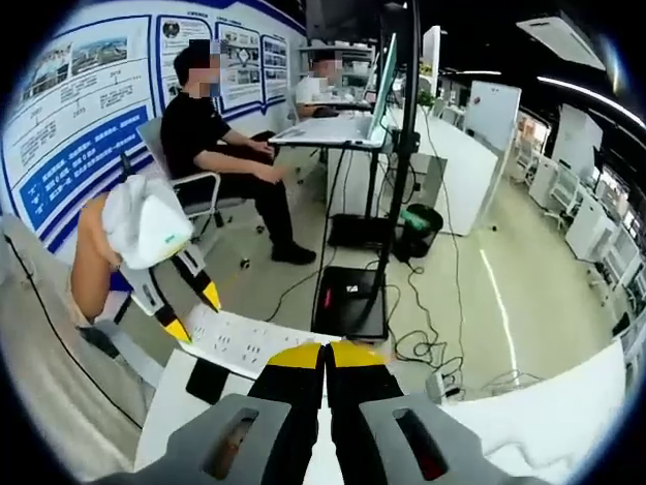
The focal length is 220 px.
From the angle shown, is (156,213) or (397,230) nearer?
(156,213)

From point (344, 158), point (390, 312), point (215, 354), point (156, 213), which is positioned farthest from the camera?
point (344, 158)

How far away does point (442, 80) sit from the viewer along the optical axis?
3045 millimetres

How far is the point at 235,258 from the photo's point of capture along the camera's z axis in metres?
1.402

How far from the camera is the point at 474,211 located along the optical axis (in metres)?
1.400

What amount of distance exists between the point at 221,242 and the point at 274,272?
0.536m

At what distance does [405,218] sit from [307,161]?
1.855 metres

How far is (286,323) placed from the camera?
1.061 metres

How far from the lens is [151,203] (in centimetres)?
13.1

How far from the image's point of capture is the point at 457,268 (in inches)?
50.44

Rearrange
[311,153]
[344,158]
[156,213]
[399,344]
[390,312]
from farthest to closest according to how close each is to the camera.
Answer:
1. [311,153]
2. [344,158]
3. [390,312]
4. [399,344]
5. [156,213]

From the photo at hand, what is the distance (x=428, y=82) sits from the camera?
6.166 ft

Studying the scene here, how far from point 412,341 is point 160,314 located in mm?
1077

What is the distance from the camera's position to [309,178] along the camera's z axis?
2333 millimetres

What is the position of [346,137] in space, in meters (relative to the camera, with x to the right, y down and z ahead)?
(0.054, -0.242, 0.457)

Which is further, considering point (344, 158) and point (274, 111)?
point (274, 111)

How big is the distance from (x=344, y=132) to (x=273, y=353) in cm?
49.1

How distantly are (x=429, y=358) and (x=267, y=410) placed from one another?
1.108 metres

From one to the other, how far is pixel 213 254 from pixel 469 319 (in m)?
1.730

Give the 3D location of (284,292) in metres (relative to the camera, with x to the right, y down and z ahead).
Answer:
(-0.218, 0.283, 1.210)

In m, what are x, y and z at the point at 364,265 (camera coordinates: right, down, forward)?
(0.262, 0.144, 1.362)

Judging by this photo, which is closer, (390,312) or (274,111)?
(390,312)

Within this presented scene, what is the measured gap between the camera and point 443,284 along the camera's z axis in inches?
47.82
